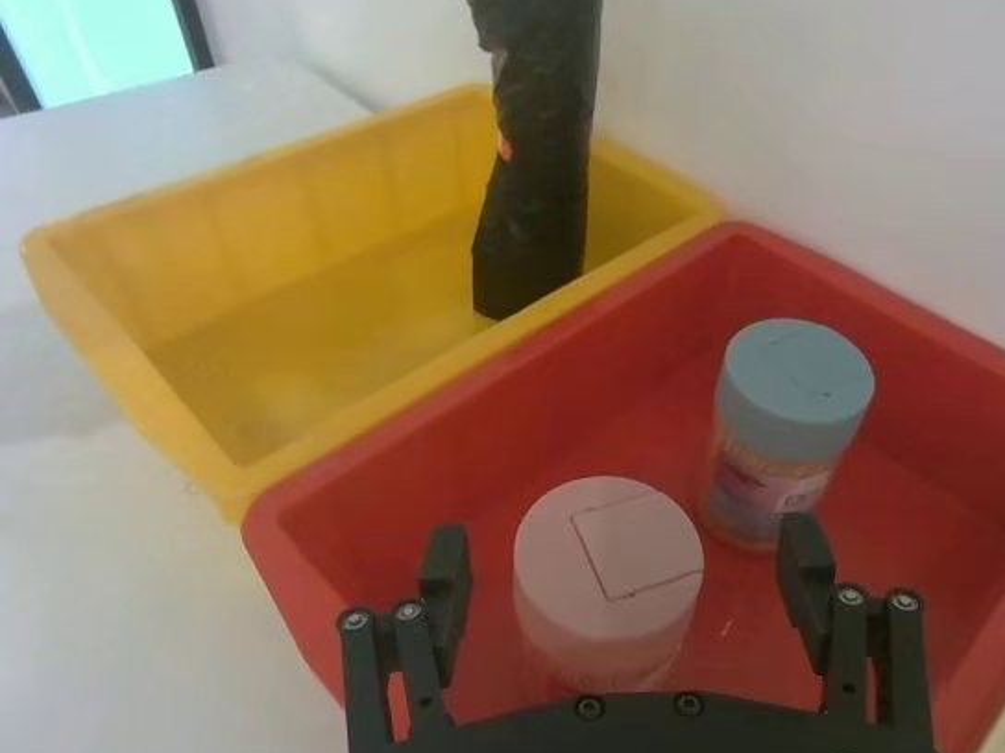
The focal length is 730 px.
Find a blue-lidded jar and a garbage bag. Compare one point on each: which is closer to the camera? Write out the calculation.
Blue-lidded jar: at (795, 395), depth ~ 22.6 cm
Garbage bag: at (536, 10), depth ~ 25.7 cm
Comparison: 22.6 < 25.7
Answer: blue-lidded jar
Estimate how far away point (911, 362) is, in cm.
28.0
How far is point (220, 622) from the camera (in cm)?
25.2
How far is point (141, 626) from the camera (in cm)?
25.0
